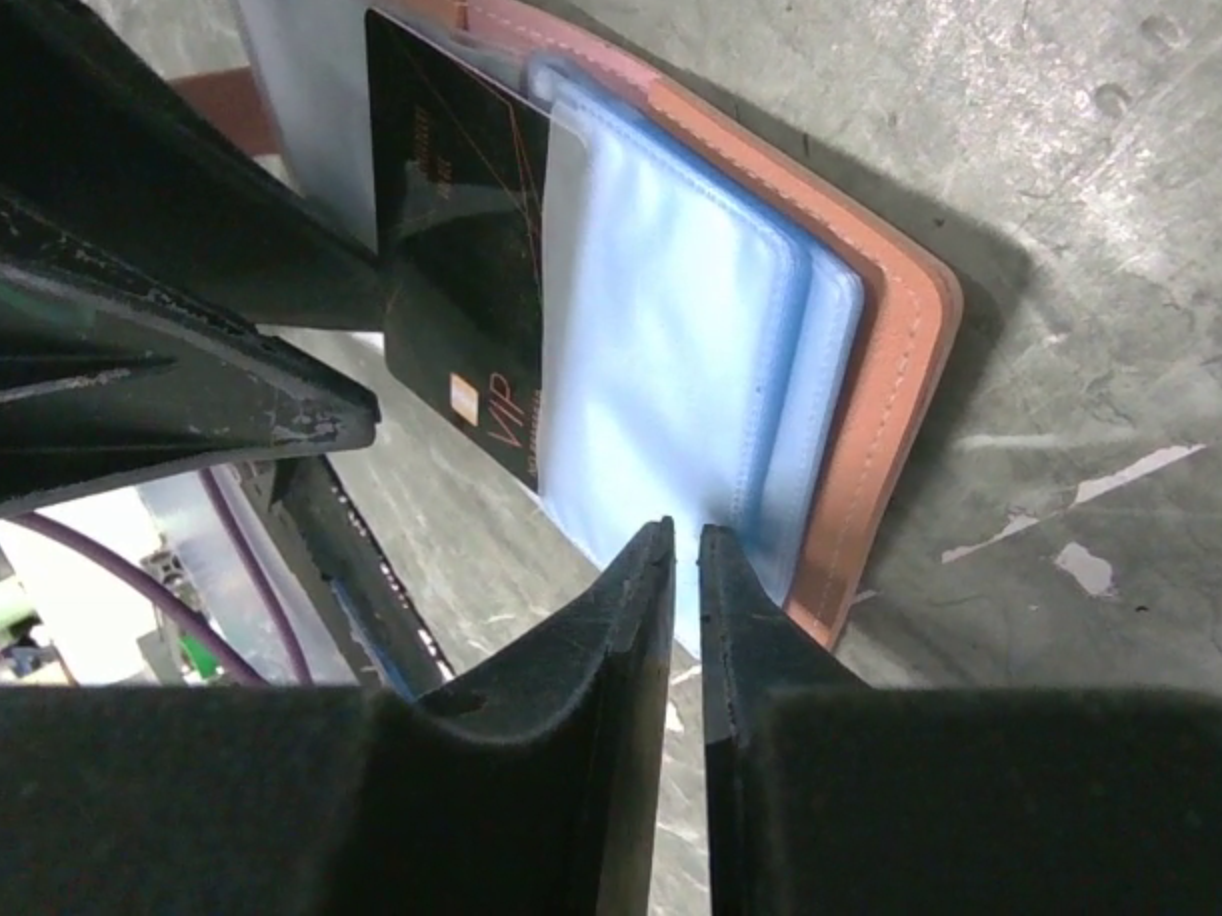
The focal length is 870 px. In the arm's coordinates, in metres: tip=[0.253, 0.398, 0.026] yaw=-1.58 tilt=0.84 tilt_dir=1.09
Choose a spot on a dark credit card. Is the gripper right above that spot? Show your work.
Dark credit card: pixel (459, 131)
Where the gripper would land: (735, 512)
Offset right in the image ≈ -0.056 m
Offset up in the image ≈ 0.060 m
Image right, in the arm's axes = (cos(yaw), sin(yaw)) = (cos(-1.58), sin(-1.58)) = (-0.009, -1.000)
Image up, in the arm's axes = (-sin(yaw), cos(yaw)) = (1.000, -0.009)
Move = offset right × image right + offset up × image up = -0.056 × (-0.009, -1.000) + 0.060 × (1.000, -0.009) = (0.061, 0.055) m
Goal = tip + move = (0.253, 0.398) + (0.061, 0.055) = (0.314, 0.453) m
Length of the move = √(0.061² + 0.055²) = 0.082 m
Lined up (within 0.02 m)? 0.082 ≥ 0.02, so no
